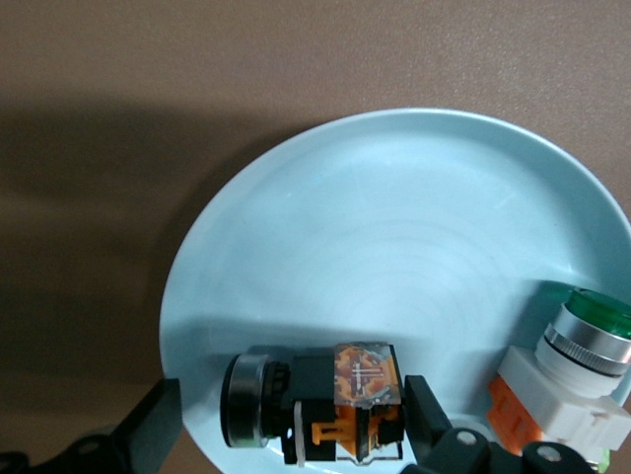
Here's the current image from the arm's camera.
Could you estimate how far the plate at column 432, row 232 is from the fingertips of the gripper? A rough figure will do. About 0.09 m.
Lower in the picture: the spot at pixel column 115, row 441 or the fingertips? The spot at pixel column 115, row 441.
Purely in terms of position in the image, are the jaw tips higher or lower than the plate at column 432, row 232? Lower.
